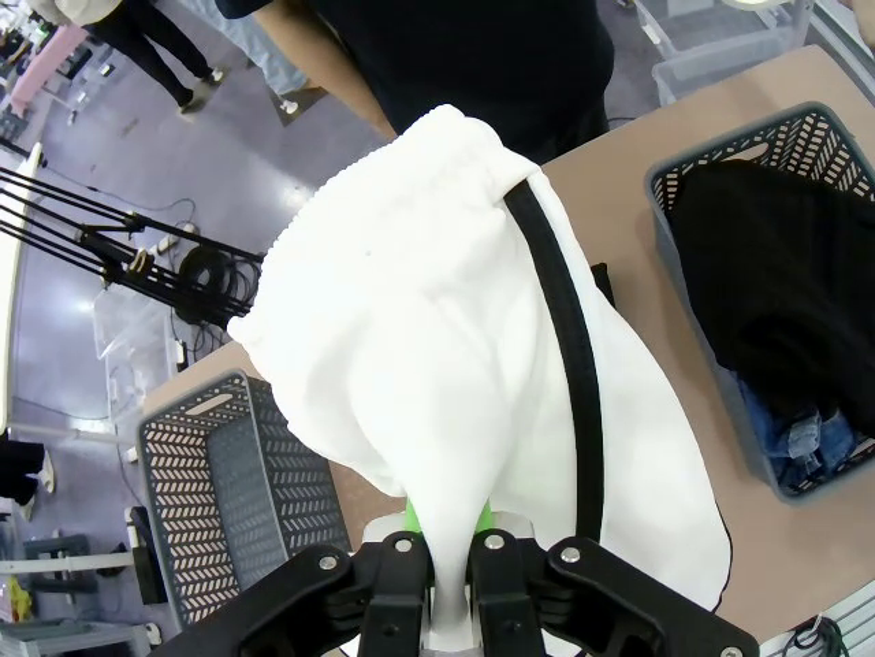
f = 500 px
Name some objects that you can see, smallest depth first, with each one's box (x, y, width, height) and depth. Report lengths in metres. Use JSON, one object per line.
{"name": "blue denim jeans", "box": [736, 376, 125, 115], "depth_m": 0.257}
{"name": "black garment", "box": [670, 162, 205, 273], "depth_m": 0.262}
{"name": "gray plastic basket", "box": [645, 103, 230, 401], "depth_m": 0.369}
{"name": "black garment", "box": [309, 0, 305, 162], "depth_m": 0.554}
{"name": "gray plastic basket", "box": [138, 371, 212, 257], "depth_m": 0.627}
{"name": "clear plastic bin", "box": [652, 33, 134, 74], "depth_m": 1.328}
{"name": "clear plastic bin", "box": [636, 0, 161, 59], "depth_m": 1.402}
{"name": "black garment", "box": [86, 0, 126, 107], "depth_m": 1.856}
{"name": "black tripod", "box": [0, 167, 262, 163], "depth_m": 1.939}
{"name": "clear plastic bin", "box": [104, 307, 72, 127], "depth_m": 2.028}
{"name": "clear plastic bin", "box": [93, 285, 75, 74], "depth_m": 2.035}

